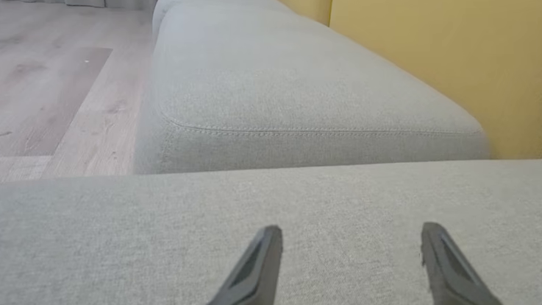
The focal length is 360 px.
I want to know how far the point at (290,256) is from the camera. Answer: Roughly 19.2 centimetres.
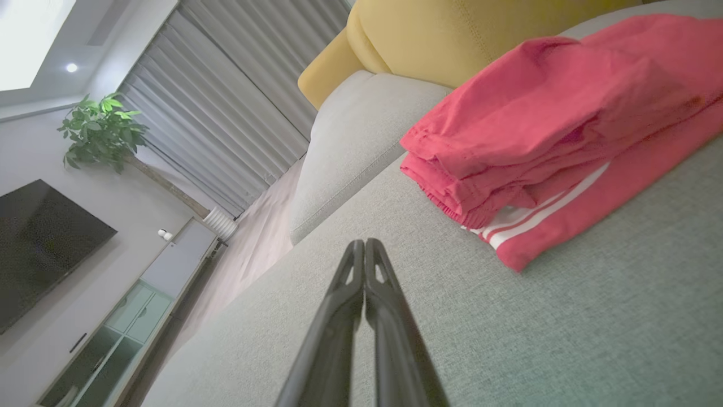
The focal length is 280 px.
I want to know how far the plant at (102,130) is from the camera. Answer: Roughly 266.7 centimetres.
